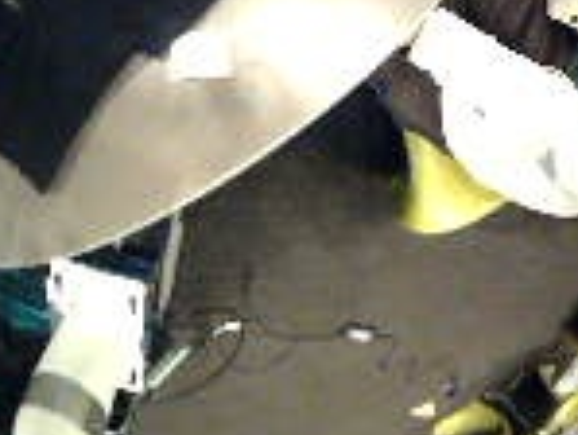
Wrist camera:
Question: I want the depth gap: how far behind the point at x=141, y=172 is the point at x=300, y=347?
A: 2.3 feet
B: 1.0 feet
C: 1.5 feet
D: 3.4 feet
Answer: D

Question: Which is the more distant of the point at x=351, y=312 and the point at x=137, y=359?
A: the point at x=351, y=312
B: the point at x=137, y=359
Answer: A

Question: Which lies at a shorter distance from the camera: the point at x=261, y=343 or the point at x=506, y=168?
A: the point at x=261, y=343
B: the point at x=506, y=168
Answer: B

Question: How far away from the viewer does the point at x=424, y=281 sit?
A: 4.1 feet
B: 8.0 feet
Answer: A

